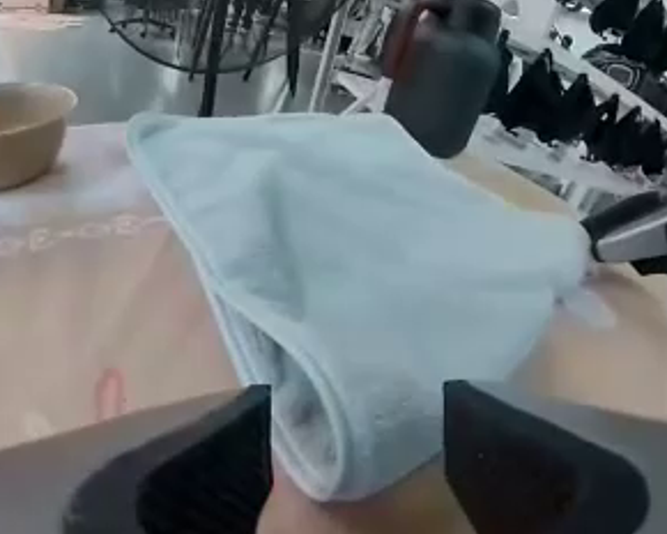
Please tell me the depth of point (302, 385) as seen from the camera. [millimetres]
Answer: 131 millimetres
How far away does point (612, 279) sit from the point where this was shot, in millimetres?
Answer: 299 millimetres
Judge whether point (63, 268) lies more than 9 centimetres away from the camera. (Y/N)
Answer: Y
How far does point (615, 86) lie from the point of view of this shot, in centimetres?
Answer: 96.2 centimetres
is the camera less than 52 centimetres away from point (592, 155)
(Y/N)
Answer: N
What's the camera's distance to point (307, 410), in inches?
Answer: 5.3 inches
